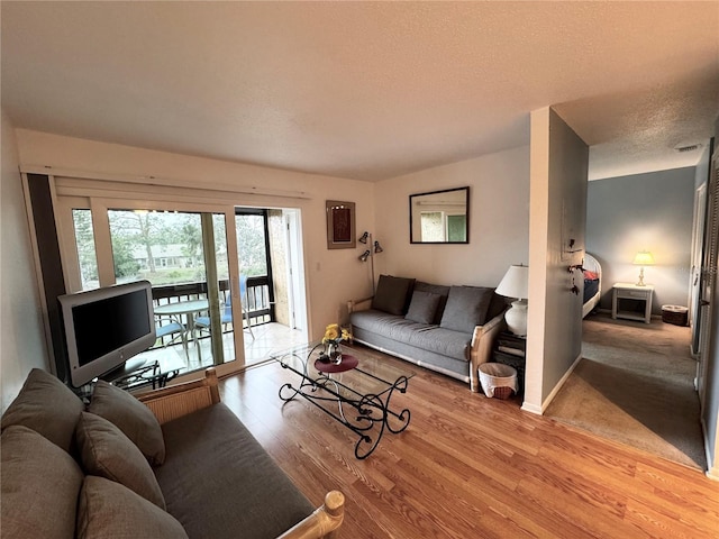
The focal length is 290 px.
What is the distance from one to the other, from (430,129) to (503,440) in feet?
8.11

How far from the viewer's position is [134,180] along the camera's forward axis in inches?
103

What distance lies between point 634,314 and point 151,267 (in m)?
6.83

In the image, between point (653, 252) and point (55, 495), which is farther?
point (653, 252)

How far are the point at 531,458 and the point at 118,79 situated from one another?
3330 millimetres

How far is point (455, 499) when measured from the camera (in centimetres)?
165

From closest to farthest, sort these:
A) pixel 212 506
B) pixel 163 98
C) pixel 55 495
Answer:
pixel 55 495 < pixel 212 506 < pixel 163 98

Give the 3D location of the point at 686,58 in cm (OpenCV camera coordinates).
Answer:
(175, -112, 157)

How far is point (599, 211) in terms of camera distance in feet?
16.6

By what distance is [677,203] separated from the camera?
4410mm

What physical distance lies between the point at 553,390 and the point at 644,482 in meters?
0.93

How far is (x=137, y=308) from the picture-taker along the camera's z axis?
7.79 feet

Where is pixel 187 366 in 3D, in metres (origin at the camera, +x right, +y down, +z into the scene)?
(-1.85, 1.04, 3.15)

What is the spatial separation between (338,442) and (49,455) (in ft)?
5.40

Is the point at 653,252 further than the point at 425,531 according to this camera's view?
Yes

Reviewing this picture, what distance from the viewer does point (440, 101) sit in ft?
6.46

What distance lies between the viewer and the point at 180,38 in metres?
1.29

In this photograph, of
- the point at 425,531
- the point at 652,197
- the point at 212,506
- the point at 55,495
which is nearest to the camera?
the point at 55,495

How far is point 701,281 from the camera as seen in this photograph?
278 cm

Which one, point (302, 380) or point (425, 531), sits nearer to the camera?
point (425, 531)

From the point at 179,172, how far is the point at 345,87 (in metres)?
2.07

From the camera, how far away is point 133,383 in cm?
240

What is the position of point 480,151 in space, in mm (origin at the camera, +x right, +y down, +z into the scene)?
(1308, -1283, 3188)
